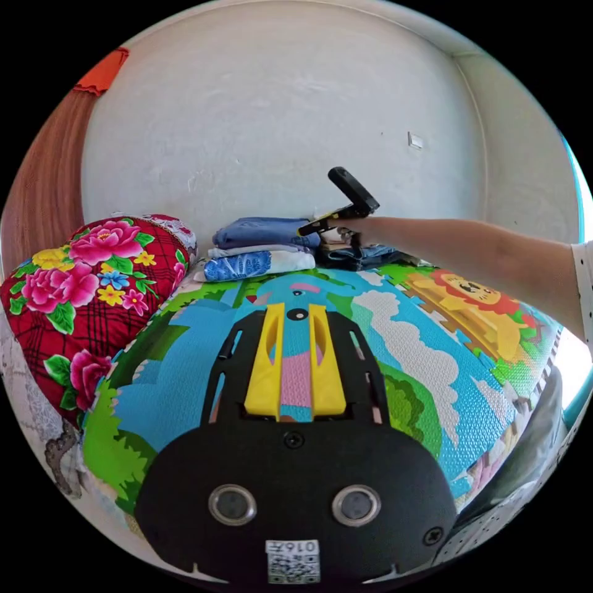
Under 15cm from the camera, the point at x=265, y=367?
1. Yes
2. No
1
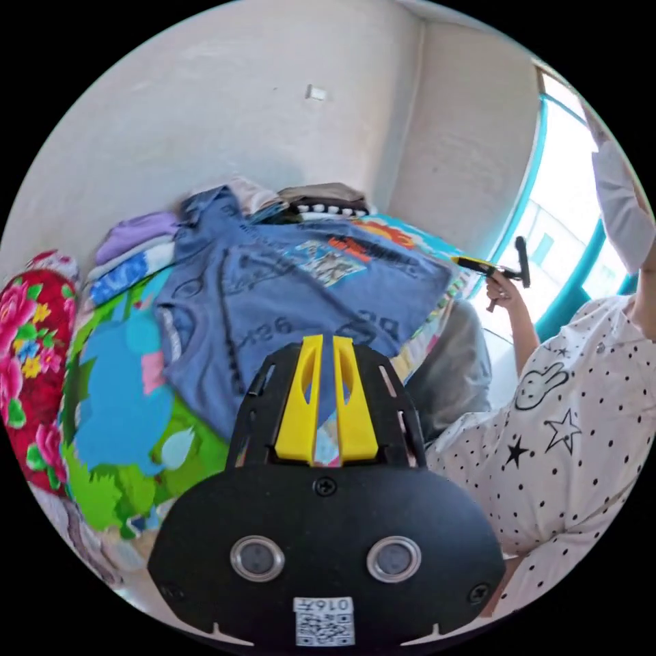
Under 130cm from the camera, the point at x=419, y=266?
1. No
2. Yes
2
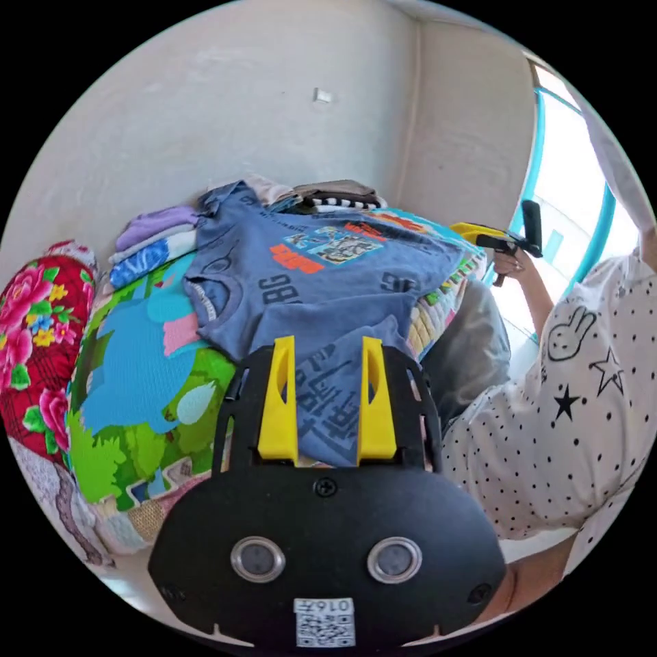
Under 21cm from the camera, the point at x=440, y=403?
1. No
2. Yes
1
